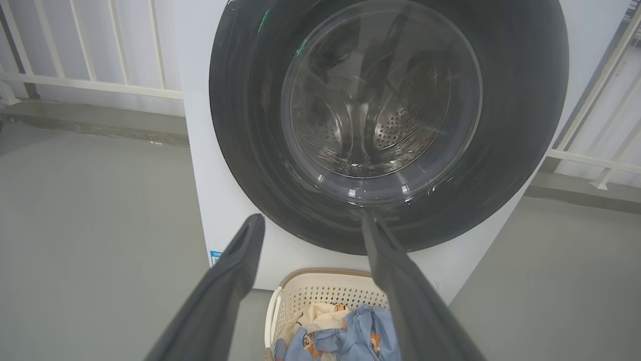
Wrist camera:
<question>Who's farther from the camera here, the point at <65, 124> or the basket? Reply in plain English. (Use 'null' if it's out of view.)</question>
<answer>The point at <65, 124> is further away.</answer>
